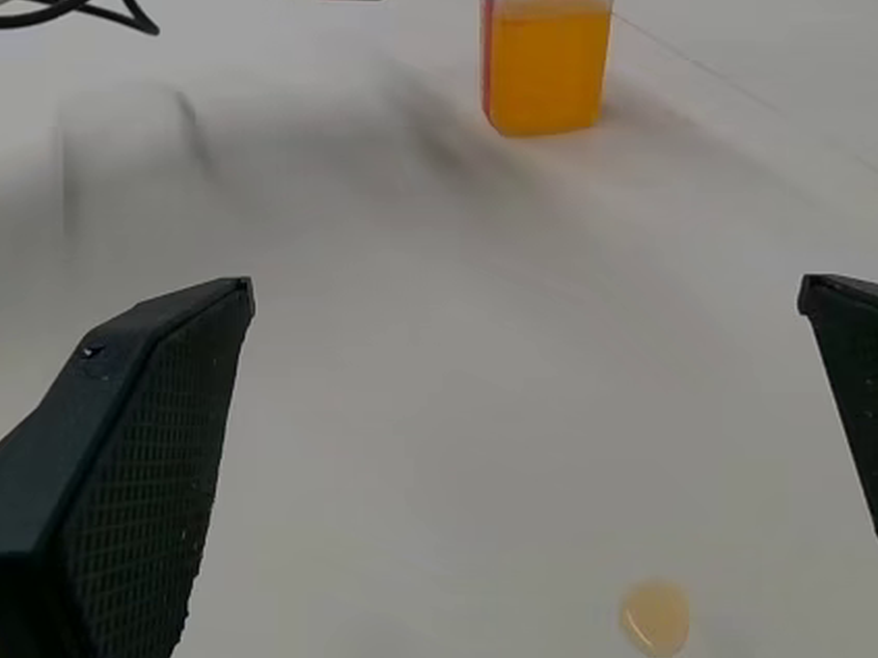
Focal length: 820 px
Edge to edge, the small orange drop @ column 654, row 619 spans 0.017 meters.
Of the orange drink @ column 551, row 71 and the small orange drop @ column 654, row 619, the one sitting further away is the orange drink.
